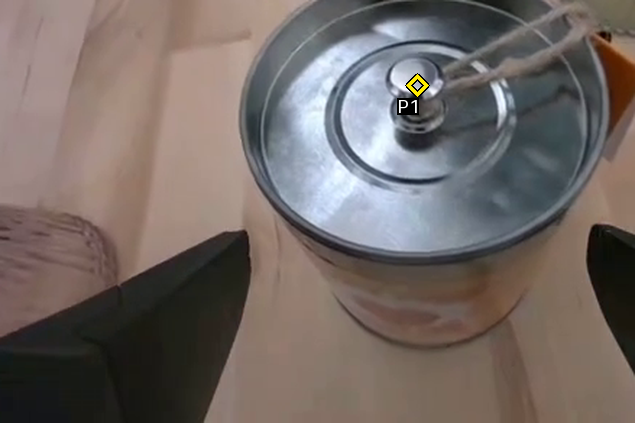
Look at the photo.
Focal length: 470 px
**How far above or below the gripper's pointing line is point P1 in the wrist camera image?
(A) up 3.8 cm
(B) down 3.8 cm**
A

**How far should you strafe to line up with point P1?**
Left 0.3 cm.

